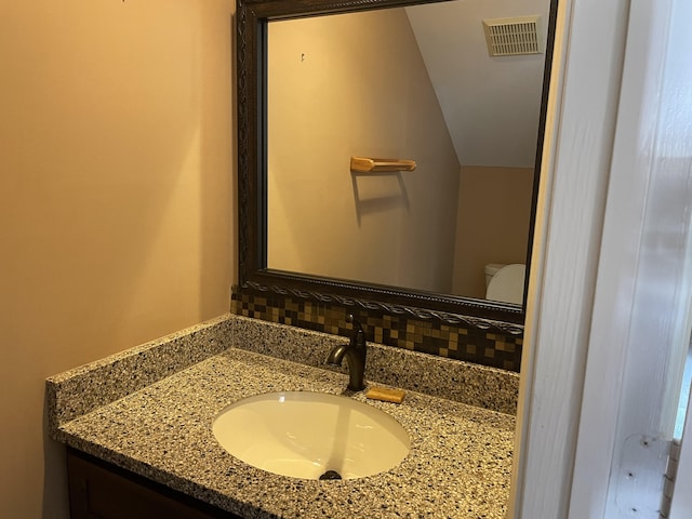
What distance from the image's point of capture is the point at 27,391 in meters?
1.02

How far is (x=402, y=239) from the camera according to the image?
139cm

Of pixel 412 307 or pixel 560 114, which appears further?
pixel 412 307

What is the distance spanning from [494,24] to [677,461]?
1048mm

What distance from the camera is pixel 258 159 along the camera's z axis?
4.79 ft

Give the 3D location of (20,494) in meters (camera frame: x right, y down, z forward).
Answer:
(-0.65, 0.47, 1.02)

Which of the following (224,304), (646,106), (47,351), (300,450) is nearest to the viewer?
(646,106)

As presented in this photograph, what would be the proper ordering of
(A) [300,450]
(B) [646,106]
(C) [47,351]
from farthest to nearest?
(A) [300,450]
(C) [47,351]
(B) [646,106]

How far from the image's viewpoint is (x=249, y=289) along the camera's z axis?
4.93 ft

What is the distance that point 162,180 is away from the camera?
126 cm

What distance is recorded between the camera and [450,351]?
126 cm

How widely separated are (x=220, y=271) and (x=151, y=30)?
645mm

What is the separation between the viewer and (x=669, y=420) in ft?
1.33

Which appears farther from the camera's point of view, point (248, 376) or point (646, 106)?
point (248, 376)

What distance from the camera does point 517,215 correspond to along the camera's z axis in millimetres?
1201

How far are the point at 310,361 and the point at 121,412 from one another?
19.4 inches

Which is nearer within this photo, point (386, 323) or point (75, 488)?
point (75, 488)

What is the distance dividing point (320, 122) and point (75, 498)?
1108 mm

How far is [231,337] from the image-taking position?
59.6 inches

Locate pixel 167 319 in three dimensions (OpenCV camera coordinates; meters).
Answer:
(-0.46, 0.15, 1.32)

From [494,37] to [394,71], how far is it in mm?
282

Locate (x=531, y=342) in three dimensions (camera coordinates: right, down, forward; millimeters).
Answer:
(165, 74, 456)

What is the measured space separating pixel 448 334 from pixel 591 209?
88 cm
